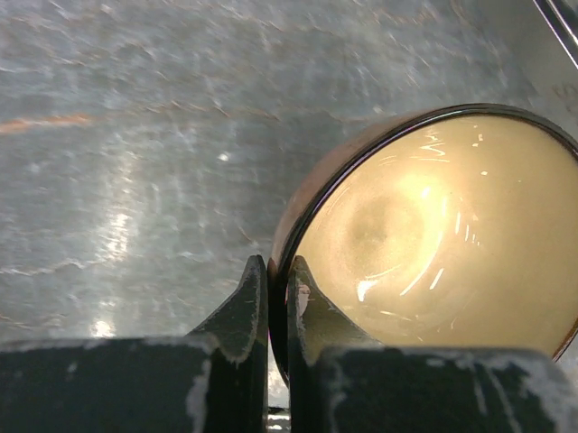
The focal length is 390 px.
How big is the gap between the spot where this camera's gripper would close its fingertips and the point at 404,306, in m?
0.07

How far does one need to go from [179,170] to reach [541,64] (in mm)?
259

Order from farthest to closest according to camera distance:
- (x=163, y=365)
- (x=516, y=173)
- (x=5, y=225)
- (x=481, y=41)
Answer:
(x=481, y=41), (x=5, y=225), (x=516, y=173), (x=163, y=365)

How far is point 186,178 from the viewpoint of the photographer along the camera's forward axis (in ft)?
0.78

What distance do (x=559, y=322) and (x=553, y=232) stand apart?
3.7 cm

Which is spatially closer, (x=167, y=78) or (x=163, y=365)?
(x=163, y=365)

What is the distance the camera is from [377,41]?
0.25 metres

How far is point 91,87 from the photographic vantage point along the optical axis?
0.22 metres

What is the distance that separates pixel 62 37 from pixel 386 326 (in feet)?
0.77

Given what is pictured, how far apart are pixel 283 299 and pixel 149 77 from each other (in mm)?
184

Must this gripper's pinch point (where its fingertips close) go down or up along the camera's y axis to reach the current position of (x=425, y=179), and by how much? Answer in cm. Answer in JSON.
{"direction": "up", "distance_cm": 3.5}

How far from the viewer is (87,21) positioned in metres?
0.22

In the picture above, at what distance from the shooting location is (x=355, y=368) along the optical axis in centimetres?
3.2

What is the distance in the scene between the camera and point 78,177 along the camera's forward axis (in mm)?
226

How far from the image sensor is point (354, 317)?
0.18 m

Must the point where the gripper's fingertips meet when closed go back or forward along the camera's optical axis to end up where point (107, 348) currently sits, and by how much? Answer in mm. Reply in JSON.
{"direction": "back", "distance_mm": 116}

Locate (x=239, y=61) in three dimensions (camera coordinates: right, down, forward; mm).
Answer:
(-30, -95, 238)

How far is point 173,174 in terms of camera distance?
23.7cm

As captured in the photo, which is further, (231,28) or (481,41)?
(481,41)

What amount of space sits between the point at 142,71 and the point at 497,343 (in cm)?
23.3

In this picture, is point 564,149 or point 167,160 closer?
point 564,149

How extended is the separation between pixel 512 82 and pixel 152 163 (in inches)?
9.97

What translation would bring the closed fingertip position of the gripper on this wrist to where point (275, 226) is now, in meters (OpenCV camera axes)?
(-0.006, -0.012, 0.104)

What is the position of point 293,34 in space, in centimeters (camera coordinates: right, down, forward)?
(0.3, -11.4, 24.3)

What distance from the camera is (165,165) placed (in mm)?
236

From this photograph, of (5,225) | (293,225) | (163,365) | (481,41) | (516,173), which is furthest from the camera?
(481,41)

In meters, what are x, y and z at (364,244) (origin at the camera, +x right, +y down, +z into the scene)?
(0.035, 0.013, 0.183)
